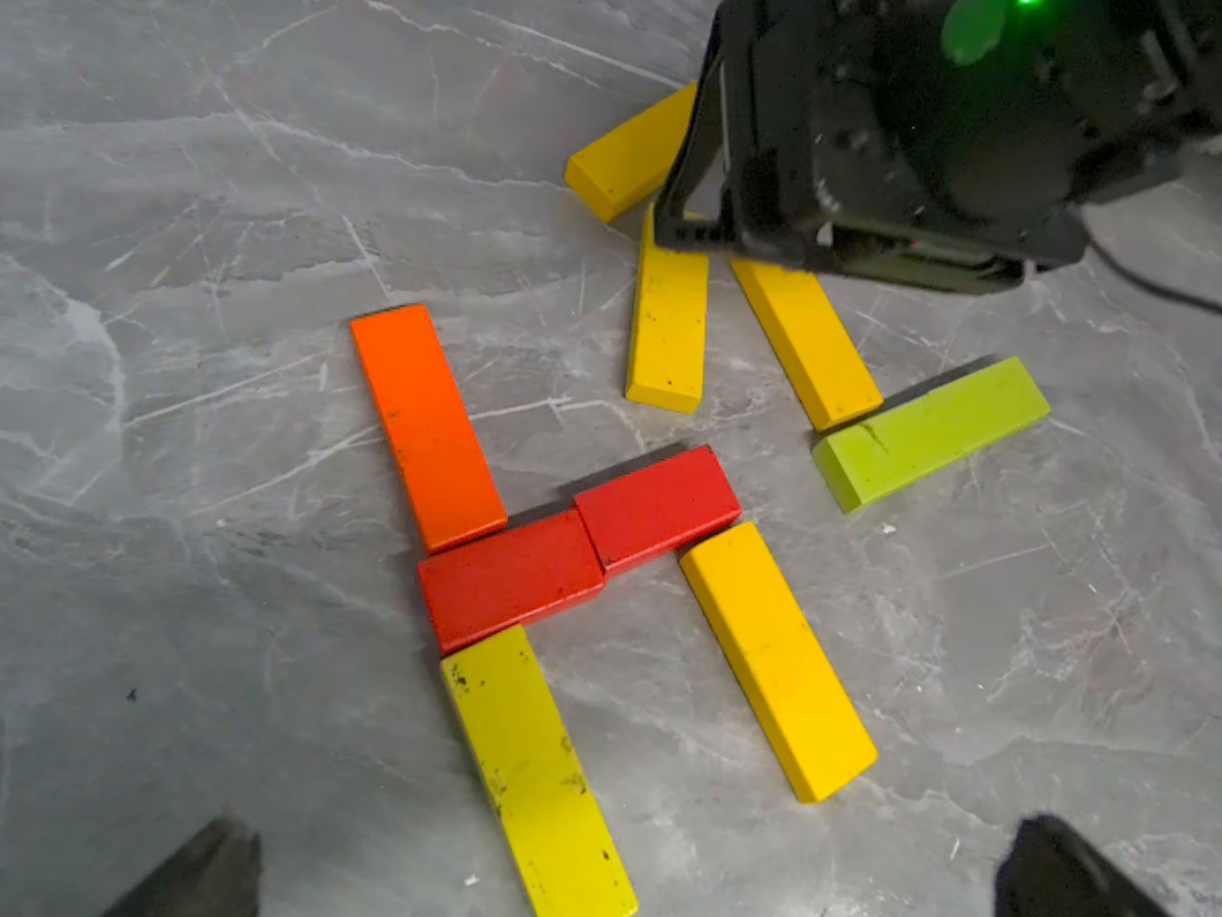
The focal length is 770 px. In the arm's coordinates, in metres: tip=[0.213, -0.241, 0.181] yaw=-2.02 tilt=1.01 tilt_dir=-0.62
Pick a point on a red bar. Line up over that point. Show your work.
Red bar: at (511, 578)
Spot straight below the gripper: (498, 875)
Offset right in the image: about -0.006 m
Offset up in the image: about 0.083 m
Image right, in the arm's axes = (cos(yaw), sin(yaw)) = (cos(-2.02), sin(-2.02)) = (-0.434, -0.901)
Image up, in the arm's axes = (-sin(yaw), cos(yaw)) = (0.901, -0.434)
Move = offset right * image right + offset up * image up = -0.006 * (-0.434, -0.901) + 0.083 * (0.901, -0.434) = (0.077, -0.031) m
New position = tip + move = (0.213, -0.241) + (0.077, -0.031) = (0.290, -0.272) m
Length of the move = sqrt(0.077^2 + (-0.031)^2) = 0.083 m
Lined up before the move (within 0.02 m)? 0.083 >= 0.02, so no
